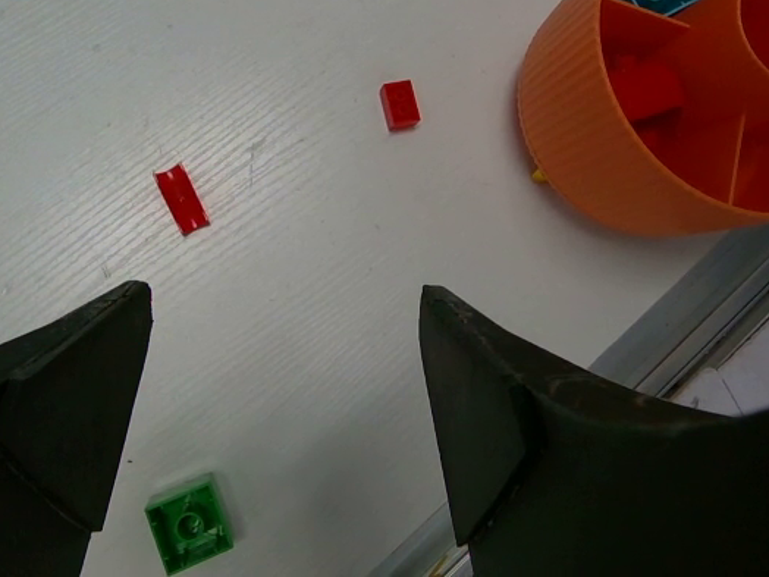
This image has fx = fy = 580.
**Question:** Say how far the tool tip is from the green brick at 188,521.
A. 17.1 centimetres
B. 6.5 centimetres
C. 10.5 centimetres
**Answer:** A. 17.1 centimetres

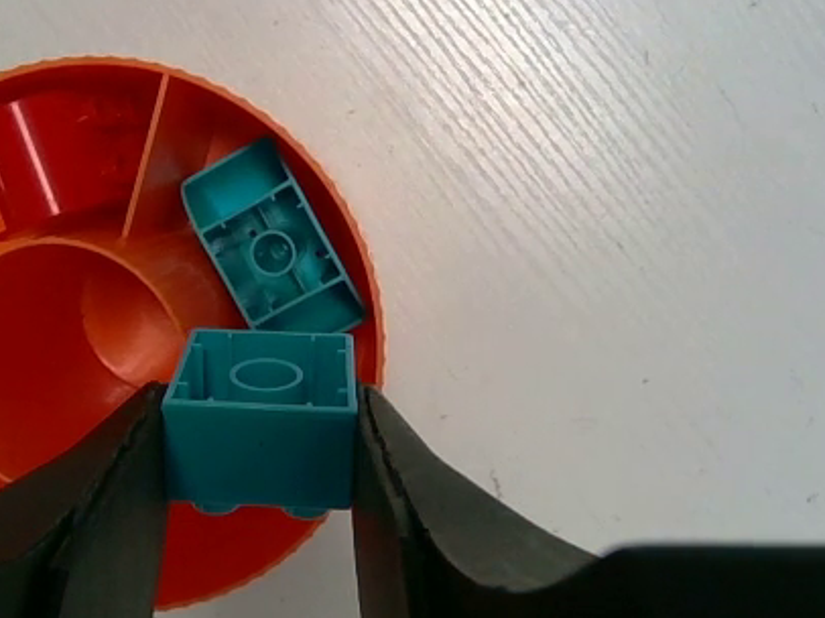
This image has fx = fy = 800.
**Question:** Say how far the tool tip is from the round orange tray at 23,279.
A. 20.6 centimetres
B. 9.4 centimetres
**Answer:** B. 9.4 centimetres

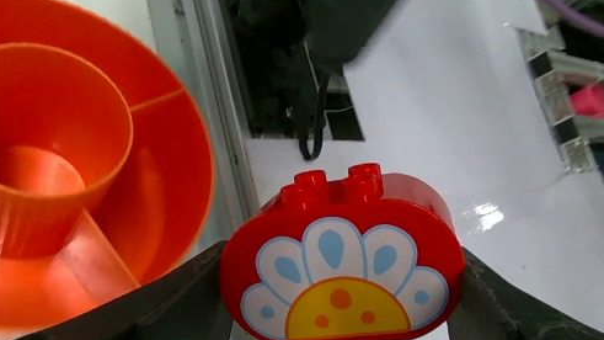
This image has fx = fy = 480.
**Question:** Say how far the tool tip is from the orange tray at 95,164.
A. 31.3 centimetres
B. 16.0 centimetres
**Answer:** B. 16.0 centimetres

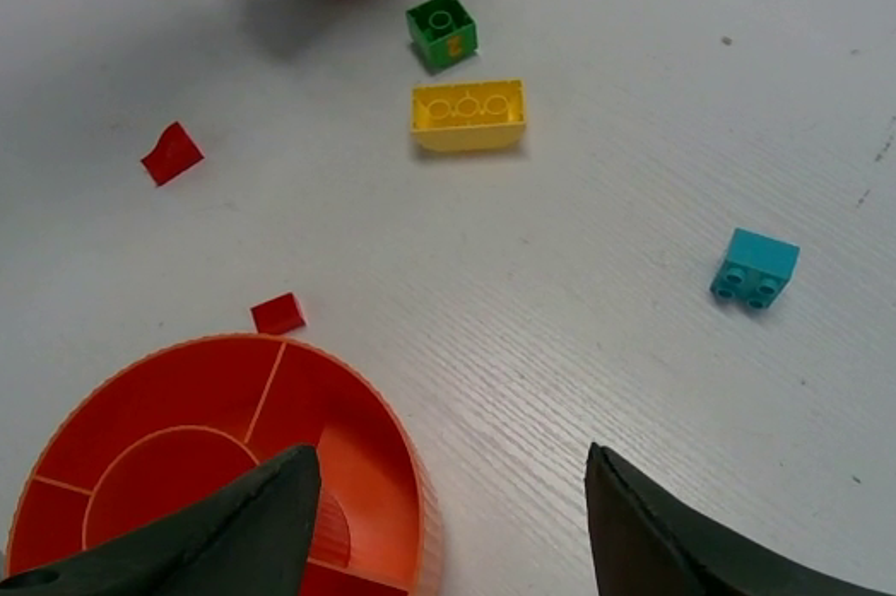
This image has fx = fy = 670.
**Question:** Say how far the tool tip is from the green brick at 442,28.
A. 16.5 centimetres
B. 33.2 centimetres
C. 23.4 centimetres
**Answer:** B. 33.2 centimetres

